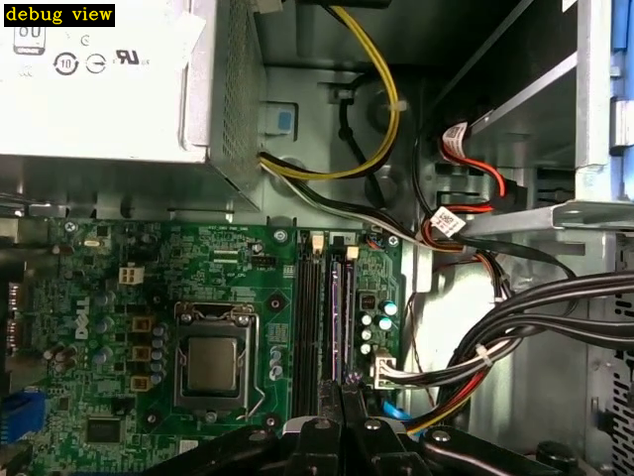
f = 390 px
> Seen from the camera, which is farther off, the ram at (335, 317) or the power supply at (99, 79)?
The ram.
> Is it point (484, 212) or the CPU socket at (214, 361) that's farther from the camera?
The CPU socket at (214, 361).
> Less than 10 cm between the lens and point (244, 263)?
No.
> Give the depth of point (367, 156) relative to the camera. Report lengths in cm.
26.5 cm.
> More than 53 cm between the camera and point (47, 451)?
No.
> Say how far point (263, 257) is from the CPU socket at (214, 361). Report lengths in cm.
7.1 cm.
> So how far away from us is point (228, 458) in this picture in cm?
8.7 cm.
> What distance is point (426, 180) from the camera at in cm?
26.2 cm.
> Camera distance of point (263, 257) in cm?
25.1 cm.
